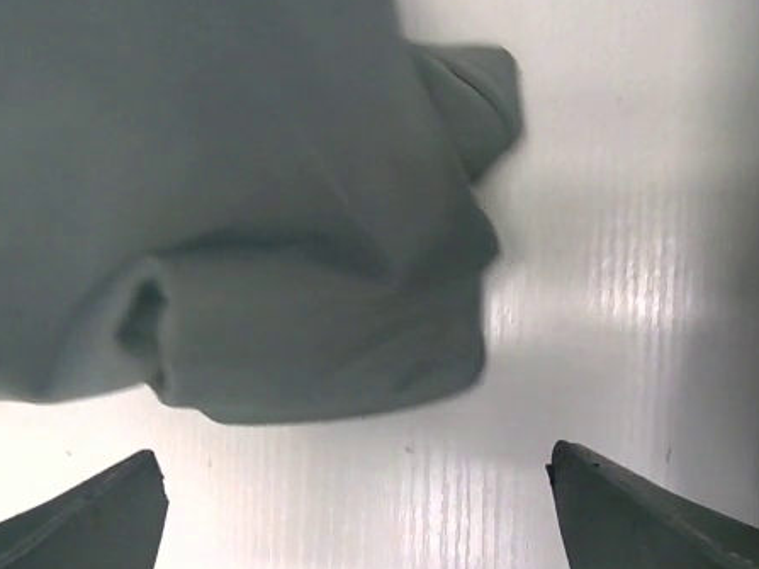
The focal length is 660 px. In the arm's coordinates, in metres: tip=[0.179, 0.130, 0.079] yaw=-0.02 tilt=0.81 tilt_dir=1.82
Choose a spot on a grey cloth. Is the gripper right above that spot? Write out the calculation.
Grey cloth: at (238, 163)
Spot straight below the gripper: (413, 411)
Offset right in the image ≈ -0.048 m
Offset up in the image ≈ 0.076 m
Image right, in the arm's axes = (cos(yaw), sin(yaw)) = (cos(-0.02), sin(-0.02)) = (1.000, -0.020)
Image up, in the arm's axes = (-sin(yaw), cos(yaw)) = (0.020, 1.000)
Move = offset right * image right + offset up * image up = -0.048 * (1.000, -0.020) + 0.076 * (0.020, 1.000) = (-0.046, 0.077) m
Goal = tip + move = (0.179, 0.130) + (-0.046, 0.077) = (0.133, 0.207) m
Length of the move = sqrt((-0.046)^2 + 0.077^2) = 0.090 m
Lined up (within 0.02 m)? 0.090 >= 0.02, so no
